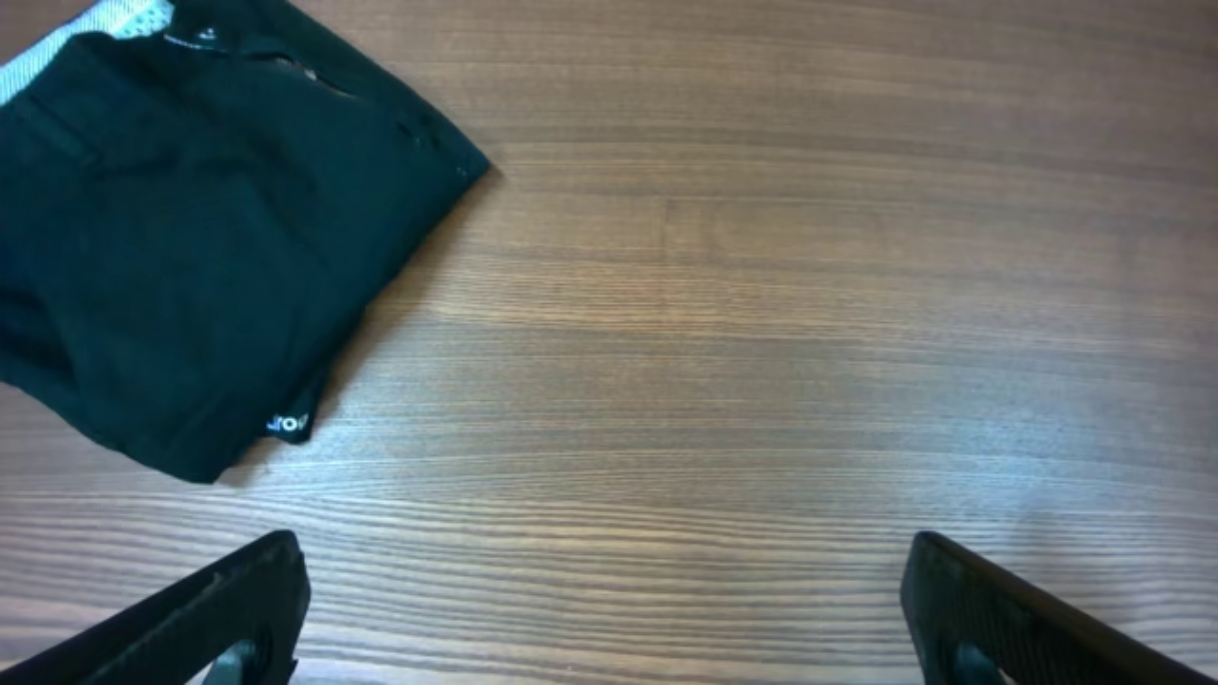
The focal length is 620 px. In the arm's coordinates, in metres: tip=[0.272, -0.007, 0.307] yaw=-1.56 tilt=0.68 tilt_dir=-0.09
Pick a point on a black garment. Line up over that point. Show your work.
Black garment: at (235, 174)
Going straight down, the gripper lands at: (566, 502)
Offset right in the picture ~ -0.199 m
Offset up in the picture ~ 0.186 m
Picture right, in the arm's axes = (cos(yaw), sin(yaw)) = (cos(-1.56), sin(-1.56)) = (0.011, -1.000)
Picture up, in the arm's axes = (-sin(yaw), cos(yaw)) = (1.000, 0.011)
Move = offset right * picture right + offset up * picture up = -0.199 * (0.011, -1.000) + 0.186 * (1.000, 0.011) = (0.184, 0.201) m
New position = tip + move = (0.272, -0.007) + (0.184, 0.201) = (0.456, 0.194) m
Distance to move = sqrt(0.184**2 + 0.201**2) = 0.273 m
Lined up before the move (within 0.02 m)? 0.273 >= 0.02, so no
